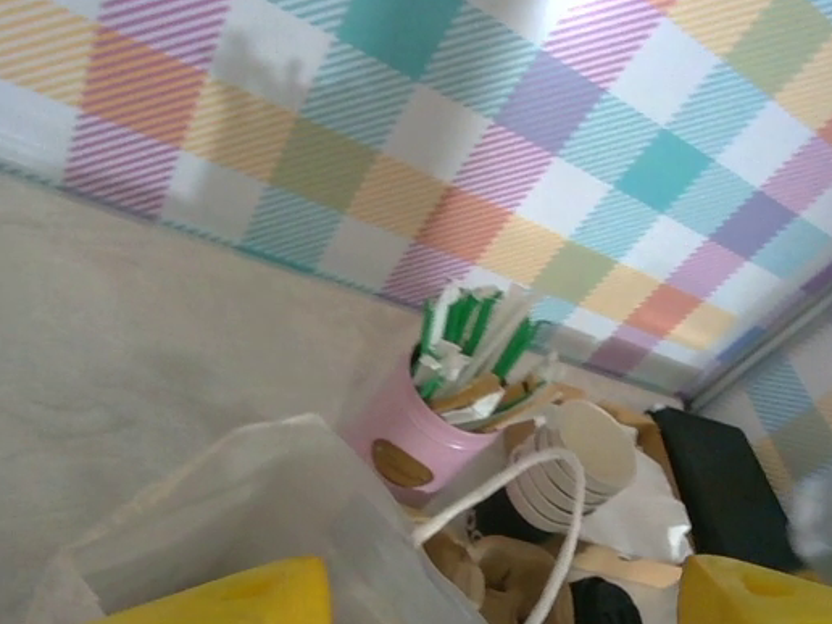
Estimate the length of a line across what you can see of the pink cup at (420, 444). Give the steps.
Real span ≈ 9.3 cm
Opposite edges: (370, 401), (455, 473)
Span in the image = √((455 - 370)² + (473 - 401)²) = 111 px
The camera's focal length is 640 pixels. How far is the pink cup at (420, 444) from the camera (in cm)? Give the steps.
Distance = focal length × real span / span in the image = 640 × 9.3 / 111 = 53.6 cm
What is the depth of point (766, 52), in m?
0.658
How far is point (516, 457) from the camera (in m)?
0.578
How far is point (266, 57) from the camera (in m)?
0.577
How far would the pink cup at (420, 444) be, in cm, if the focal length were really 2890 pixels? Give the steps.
Distance = focal length × real span / span in the image = 2890 × 9.3 / 111 = 242.1 cm
